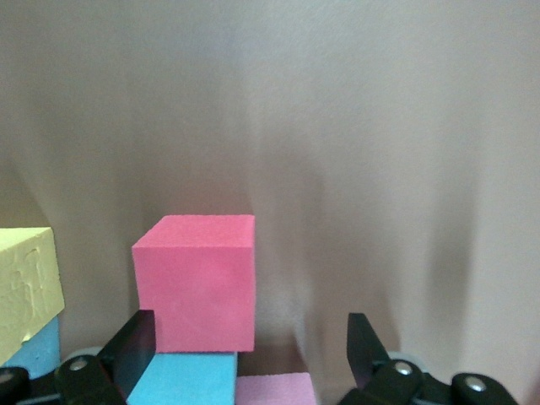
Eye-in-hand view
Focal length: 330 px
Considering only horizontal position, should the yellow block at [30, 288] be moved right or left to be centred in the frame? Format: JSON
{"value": "right"}
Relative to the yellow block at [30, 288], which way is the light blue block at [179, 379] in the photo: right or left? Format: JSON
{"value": "right"}
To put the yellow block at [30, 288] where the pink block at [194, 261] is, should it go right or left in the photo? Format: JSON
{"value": "right"}
